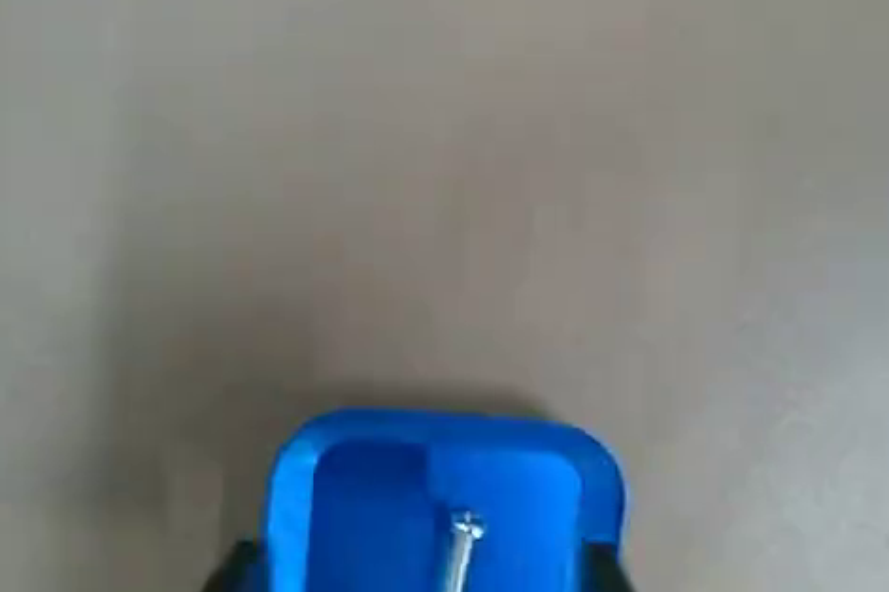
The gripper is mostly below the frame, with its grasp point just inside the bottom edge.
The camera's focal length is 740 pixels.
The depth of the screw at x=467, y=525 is 18.1 centimetres.
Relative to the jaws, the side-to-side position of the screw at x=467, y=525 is 0.8 centimetres to the right.
